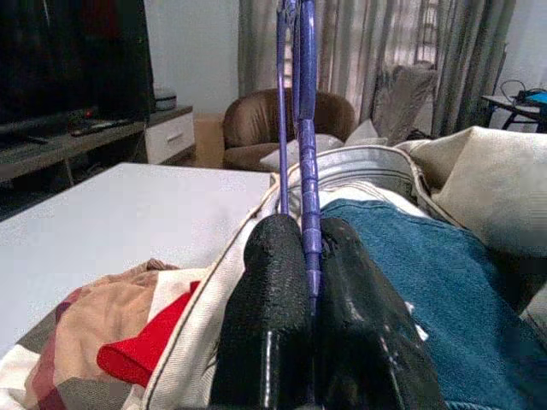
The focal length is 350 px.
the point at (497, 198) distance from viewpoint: 22 cm.
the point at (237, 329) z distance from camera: 6 cm.
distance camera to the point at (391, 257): 16 cm.
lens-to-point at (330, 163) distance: 29 cm.
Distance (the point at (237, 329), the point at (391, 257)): 12 cm.
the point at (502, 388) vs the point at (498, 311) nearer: The point at (502, 388).
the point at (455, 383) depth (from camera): 12 cm.
